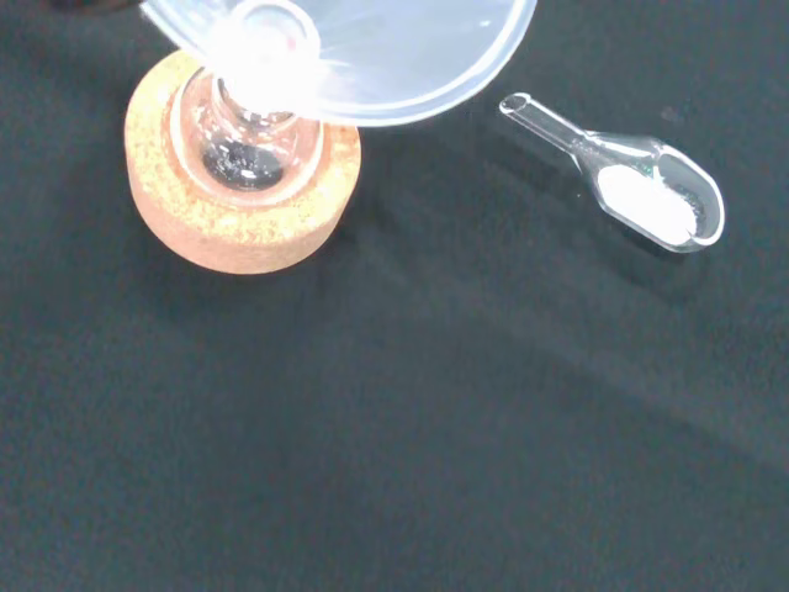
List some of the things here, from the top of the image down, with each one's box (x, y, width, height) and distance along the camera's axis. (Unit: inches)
- round cork ring: [125, 51, 236, 223], 9.6 in
- glass weighing scoop: [499, 92, 226, 161], 12.7 in
- white powder: [598, 165, 99, 80], 12.8 in

